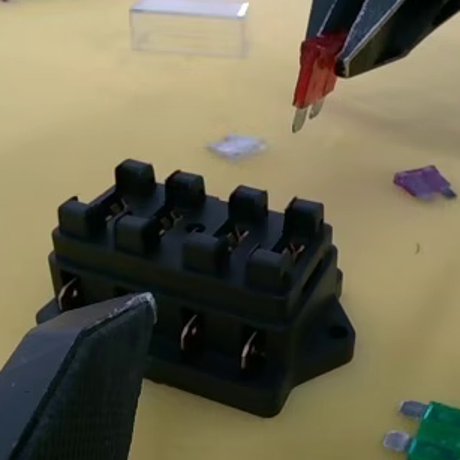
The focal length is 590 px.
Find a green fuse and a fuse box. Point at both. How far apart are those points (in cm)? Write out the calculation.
Green fuse: at (445, 438), depth ≈ 13.0 cm
Fuse box: at (200, 283), depth ≈ 13.7 cm
Offset in the image plane ≈ 6.5 cm
Depth offset = 13.7 − 13.0 = 0.7 cm
Distance = √(offset in the image plane² + depth offset²) = √(6.5² + 0.7²) = 6.5 cm
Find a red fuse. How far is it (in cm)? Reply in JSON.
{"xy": [310, 71], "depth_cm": 12.5}
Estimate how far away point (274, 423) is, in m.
0.136
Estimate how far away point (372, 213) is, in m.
0.216
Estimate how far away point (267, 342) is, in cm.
13.6
